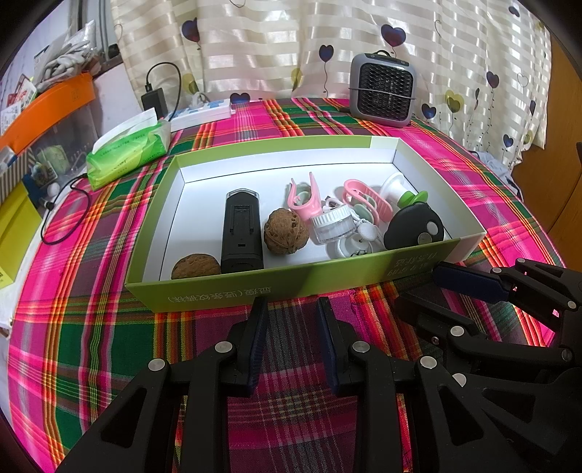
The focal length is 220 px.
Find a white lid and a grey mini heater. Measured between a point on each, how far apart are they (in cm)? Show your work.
White lid: at (340, 212), depth ≈ 13.8 cm
Grey mini heater: at (382, 82), depth ≈ 27.6 cm
Difference in the image plane ≈ 28.0 cm
Depth difference = 27.6 - 13.8 = 13.8 cm
Total distance = √(difference in the image plane² + depth difference²) = √(28.0² + 13.8²) = 31.2 cm
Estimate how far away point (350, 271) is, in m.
0.115
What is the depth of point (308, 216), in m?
0.153
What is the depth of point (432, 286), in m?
0.134
